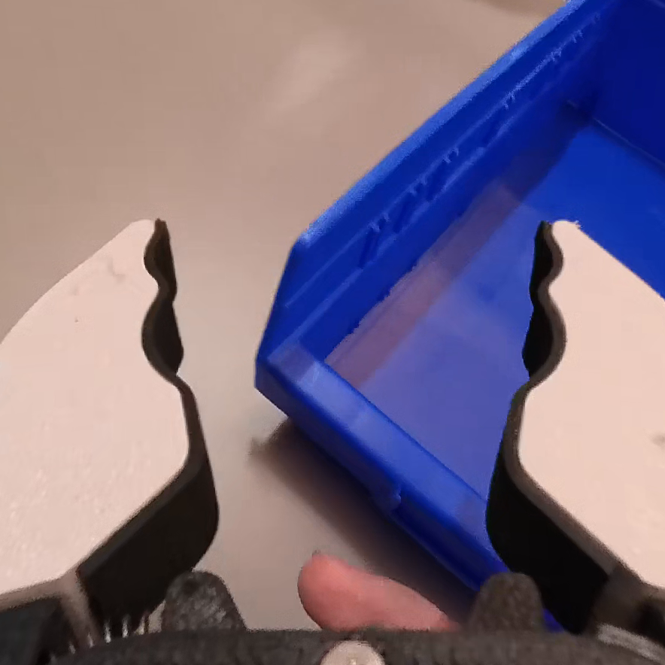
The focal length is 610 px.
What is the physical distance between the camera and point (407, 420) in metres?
0.261

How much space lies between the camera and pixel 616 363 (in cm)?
8.7

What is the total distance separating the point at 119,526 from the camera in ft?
0.229

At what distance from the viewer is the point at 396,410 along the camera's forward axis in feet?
0.859

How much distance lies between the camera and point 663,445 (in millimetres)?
76

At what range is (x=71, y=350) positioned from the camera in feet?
0.301

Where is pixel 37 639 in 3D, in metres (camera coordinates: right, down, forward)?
(-0.027, 0.028, 0.061)

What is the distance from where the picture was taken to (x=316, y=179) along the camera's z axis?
308mm

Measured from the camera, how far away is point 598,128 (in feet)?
1.184

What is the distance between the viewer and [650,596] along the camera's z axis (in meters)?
0.063
